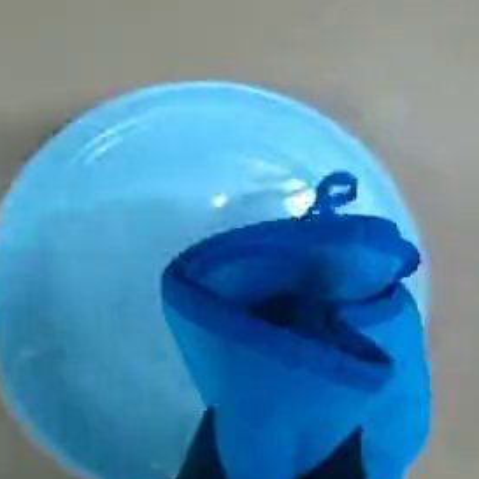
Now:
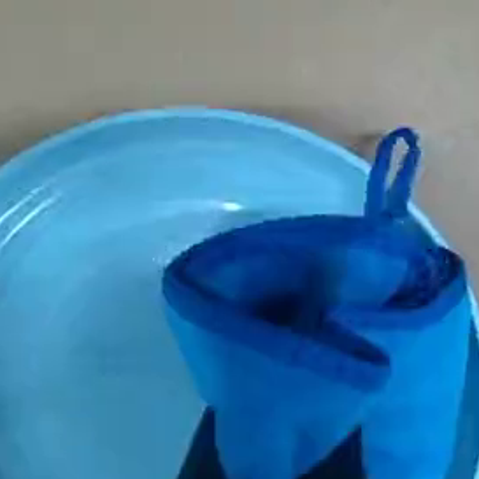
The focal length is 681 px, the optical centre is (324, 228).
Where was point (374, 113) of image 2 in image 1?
[349, 98]
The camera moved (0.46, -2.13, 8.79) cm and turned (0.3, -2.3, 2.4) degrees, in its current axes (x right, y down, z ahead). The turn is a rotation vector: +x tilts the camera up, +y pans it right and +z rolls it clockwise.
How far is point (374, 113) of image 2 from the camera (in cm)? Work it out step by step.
Match in image 1: (349, 98)
Lens distortion: small
With the camera's turn undone = (349, 98) rotated by (-0.3, 2.3, -2.4) degrees = (371, 100)
Shift in y = 100 − 113 = -13 px
Pixels from centre = 100 − 228 = -128 px
Depth = (focal length × move down − pixels from centre × move ahead) ÷ shift = (681 × (-2.13) − (-128) × 8.79) ÷ (-13) = (-1450.53 − (-1125.12)) ÷ (-13) = -325.41 ÷ (-13) = 25.0 cm
